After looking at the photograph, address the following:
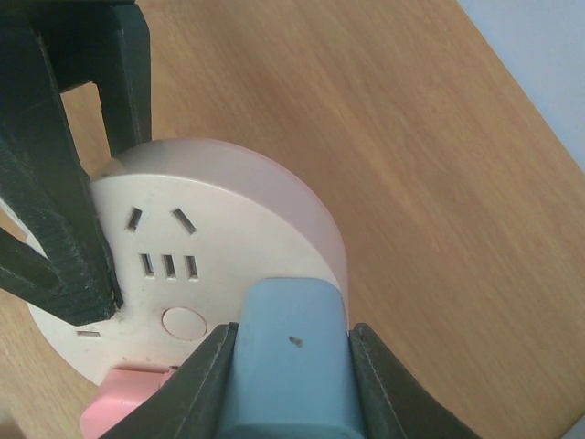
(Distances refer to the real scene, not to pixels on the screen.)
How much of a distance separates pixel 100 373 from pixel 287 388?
8.5 centimetres

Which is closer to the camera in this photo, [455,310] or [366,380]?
[366,380]

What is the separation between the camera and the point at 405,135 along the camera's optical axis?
1.155 feet

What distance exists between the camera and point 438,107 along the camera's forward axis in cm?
37.3

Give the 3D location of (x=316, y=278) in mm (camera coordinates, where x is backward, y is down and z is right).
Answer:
(-97, 17, 7)

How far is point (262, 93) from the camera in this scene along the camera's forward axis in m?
0.321

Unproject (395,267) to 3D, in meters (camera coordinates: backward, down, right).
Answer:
(-0.313, 0.044, 0.092)

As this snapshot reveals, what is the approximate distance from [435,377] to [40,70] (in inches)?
12.91

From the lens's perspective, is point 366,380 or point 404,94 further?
point 404,94

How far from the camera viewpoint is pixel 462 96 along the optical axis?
0.386 m

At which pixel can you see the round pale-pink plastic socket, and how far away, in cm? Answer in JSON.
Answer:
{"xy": [211, 238], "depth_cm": 9.1}

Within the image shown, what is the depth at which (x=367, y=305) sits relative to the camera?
298 millimetres

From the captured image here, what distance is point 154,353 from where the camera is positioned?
4.48 inches

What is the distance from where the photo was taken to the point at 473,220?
0.348 meters

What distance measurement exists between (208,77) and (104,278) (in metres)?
0.257

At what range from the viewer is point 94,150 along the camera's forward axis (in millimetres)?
271

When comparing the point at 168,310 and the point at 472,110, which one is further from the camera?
the point at 472,110

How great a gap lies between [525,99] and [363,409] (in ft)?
1.516
